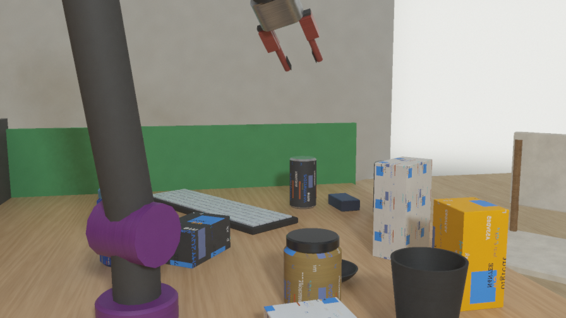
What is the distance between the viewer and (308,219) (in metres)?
1.144

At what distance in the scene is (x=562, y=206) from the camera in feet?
6.212

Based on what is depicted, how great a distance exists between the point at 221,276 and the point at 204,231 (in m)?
0.094

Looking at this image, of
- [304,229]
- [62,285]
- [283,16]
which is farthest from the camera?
[283,16]

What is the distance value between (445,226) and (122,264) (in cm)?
42.5

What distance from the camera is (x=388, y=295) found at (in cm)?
73.0

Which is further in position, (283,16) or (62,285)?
(283,16)

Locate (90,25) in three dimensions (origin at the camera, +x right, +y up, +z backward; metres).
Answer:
(-0.202, 0.140, -0.537)

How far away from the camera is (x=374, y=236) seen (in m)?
0.892

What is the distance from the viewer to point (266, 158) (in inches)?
59.47

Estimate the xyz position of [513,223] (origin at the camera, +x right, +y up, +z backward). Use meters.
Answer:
(0.900, -0.251, -2.010)

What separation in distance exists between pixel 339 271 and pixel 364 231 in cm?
38.2

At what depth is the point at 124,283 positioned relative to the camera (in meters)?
0.615

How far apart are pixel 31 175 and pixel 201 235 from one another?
75.8 cm

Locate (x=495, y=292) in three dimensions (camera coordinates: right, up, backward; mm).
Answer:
(283, -178, -684)

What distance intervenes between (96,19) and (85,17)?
0.011 metres

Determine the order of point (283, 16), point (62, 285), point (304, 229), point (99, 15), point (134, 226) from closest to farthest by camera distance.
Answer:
point (99, 15)
point (134, 226)
point (304, 229)
point (62, 285)
point (283, 16)

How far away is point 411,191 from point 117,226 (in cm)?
48.6

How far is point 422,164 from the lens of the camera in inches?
34.93

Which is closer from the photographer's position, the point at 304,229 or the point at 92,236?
the point at 92,236

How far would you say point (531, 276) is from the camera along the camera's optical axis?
63.28 inches

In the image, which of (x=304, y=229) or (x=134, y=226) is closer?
(x=134, y=226)

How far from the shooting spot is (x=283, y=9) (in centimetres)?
85.1
